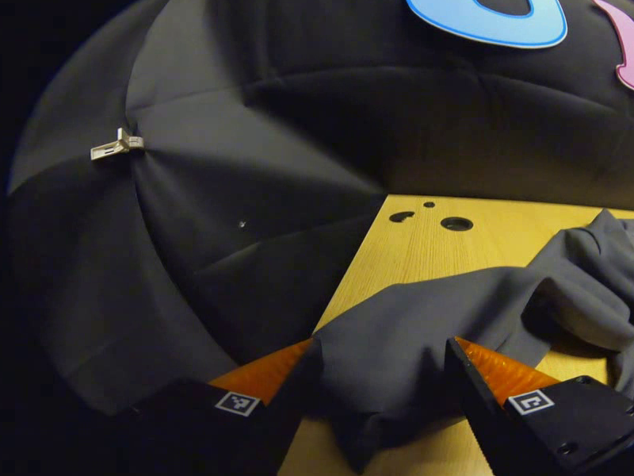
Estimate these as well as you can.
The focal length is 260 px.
The spot at pixel (x=418, y=379) is at a depth of 12.9 centimetres.
In terms of distance to the camera, between the spot at pixel (x=569, y=334) and the spot at pixel (x=386, y=174) the larger belongs to the spot at pixel (x=386, y=174).
The spot at pixel (x=349, y=381) lies at roughly 14.1 centimetres from the camera.
Going straight from the spot at pixel (x=386, y=174) to the spot at pixel (x=348, y=408) covers 44.2 centimetres.
The 3D distance between the spot at pixel (x=349, y=381) and the spot at pixel (x=577, y=113) comes to 53.1 centimetres.
Taking depth into account, the spot at pixel (x=418, y=379) and the spot at pixel (x=405, y=170) are 41.3 centimetres apart.
The image puts the spot at pixel (x=577, y=113) at a depth of 19.6 centimetres.
